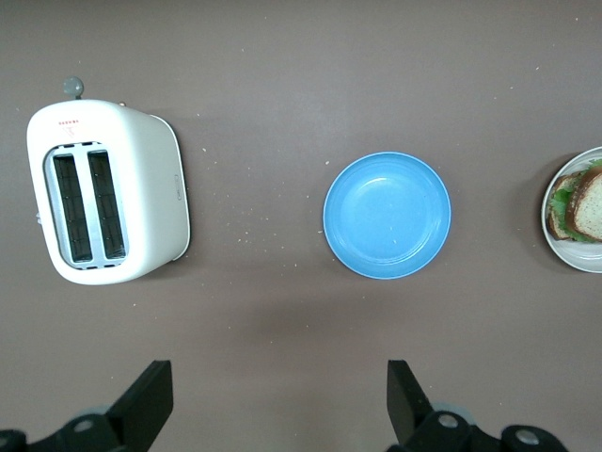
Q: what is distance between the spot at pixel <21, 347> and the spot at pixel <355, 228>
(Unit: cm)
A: 61.4
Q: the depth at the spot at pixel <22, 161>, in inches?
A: 23.0
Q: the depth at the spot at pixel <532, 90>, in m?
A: 0.557
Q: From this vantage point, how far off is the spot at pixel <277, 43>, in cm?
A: 55.4
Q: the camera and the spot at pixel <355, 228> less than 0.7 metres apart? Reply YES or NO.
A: YES
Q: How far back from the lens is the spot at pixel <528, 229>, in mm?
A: 589
